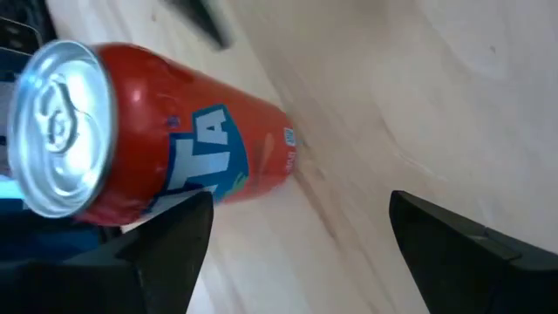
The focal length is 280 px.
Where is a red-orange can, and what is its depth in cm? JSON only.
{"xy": [166, 149], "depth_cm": 8.4}
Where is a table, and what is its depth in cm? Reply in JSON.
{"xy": [418, 96], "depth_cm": 15.4}
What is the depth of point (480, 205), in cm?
14.0
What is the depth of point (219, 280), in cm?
21.0
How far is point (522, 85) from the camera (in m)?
0.134
